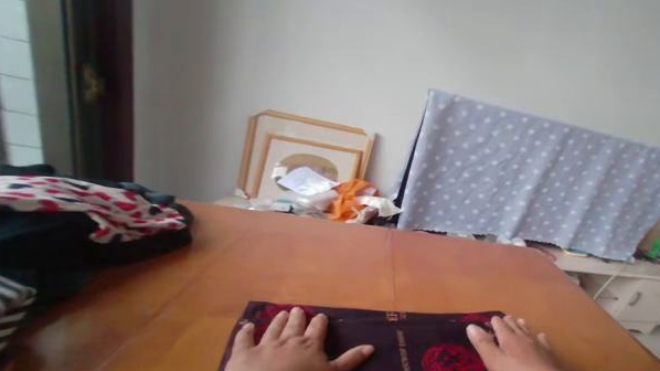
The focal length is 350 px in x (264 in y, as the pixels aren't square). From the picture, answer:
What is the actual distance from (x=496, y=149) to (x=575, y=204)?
56.0 cm

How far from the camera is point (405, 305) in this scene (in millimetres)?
552

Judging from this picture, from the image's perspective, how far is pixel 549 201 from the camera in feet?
4.531

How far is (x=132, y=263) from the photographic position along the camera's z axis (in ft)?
2.226

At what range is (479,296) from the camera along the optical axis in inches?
22.93

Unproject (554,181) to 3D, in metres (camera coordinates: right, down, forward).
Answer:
(0.970, -0.044, 1.346)

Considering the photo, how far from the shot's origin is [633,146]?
126.1cm

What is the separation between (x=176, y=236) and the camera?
0.733 meters

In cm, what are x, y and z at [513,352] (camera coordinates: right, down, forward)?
(19.6, 24.5, 32.7)

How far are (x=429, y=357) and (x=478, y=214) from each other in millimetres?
1162

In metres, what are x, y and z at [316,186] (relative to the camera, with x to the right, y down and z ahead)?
(-0.034, 0.008, 1.596)

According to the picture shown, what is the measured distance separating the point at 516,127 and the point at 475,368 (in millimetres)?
1224

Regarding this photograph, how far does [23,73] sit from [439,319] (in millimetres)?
1608

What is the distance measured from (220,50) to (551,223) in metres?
1.742

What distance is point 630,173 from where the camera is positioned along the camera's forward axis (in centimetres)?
128.2

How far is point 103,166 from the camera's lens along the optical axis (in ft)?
5.074

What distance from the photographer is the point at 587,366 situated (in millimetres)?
385

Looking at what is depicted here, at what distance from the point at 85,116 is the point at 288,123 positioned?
0.581 meters
